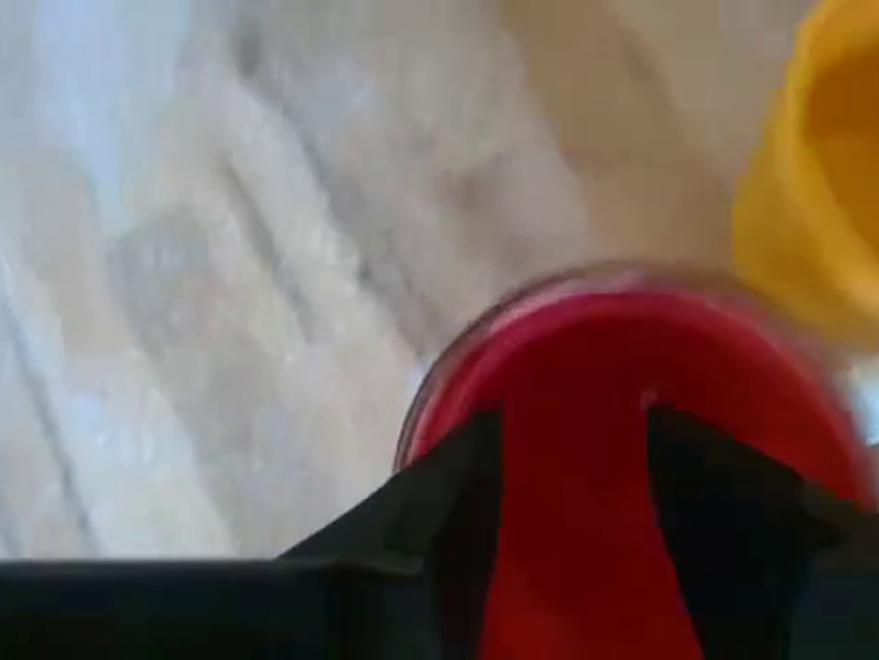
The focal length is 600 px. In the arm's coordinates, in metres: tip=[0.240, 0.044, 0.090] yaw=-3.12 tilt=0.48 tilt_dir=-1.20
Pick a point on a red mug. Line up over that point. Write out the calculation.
Red mug: at (630, 440)
Going straight down, the gripper lands at: (610, 410)
Gap right in the picture ≈ 0.008 m
Gap up in the picture ≈ -0.002 m
Picture right, in the arm's axes = (cos(yaw), sin(yaw)) = (cos(-3.12), sin(-3.12)) = (-1.000, -0.022)
Picture up, in the arm's axes = (-sin(yaw), cos(yaw)) = (0.022, -1.000)
Move = gap right * picture right + gap up * picture up = 0.008 * (-1.000, -0.022) + (-0.002) * (0.022, -1.000) = (-0.008, 0.002) m
Goal = tip + move = (0.240, 0.044) + (-0.008, 0.002) = (0.232, 0.046) m
Length of the move = sqrt((-0.008)^2 + 0.002^2) = 0.008 m
Lined up to begin with (within 0.02 m)? 0.008 < 0.02, so yes
